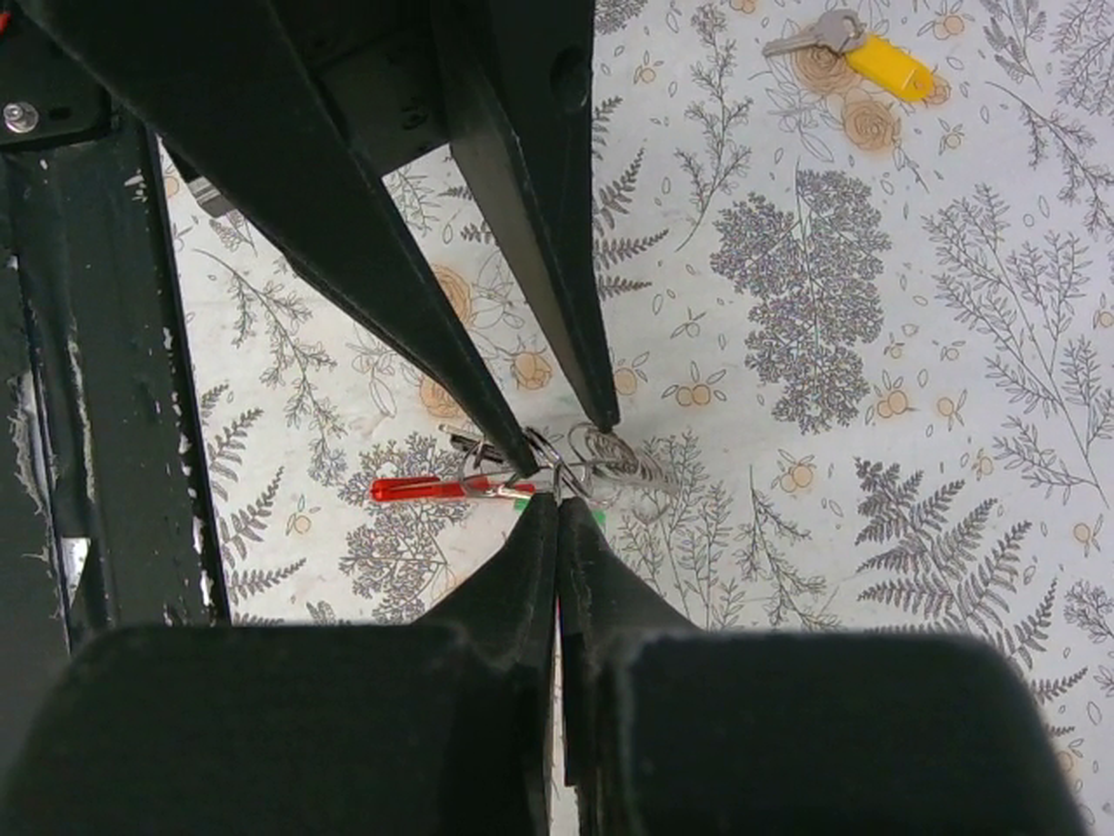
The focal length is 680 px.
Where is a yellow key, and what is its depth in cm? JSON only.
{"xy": [879, 61], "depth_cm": 33.7}
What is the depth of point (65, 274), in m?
0.312
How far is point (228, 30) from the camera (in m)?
0.076
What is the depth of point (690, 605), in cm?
30.9
